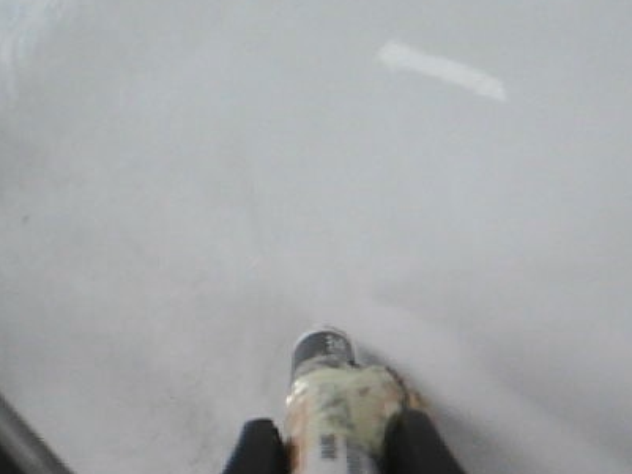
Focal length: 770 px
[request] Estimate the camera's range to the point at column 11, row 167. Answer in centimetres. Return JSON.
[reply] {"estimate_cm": 35.3}
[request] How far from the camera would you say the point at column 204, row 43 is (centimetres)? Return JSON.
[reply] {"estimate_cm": 26.0}
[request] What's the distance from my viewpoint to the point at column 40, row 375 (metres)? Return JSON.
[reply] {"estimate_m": 0.354}
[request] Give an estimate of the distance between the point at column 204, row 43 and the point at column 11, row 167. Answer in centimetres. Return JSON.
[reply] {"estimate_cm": 14.0}
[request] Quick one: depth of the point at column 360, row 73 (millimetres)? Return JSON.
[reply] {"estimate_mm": 219}
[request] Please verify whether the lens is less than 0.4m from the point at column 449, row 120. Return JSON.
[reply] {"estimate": true}
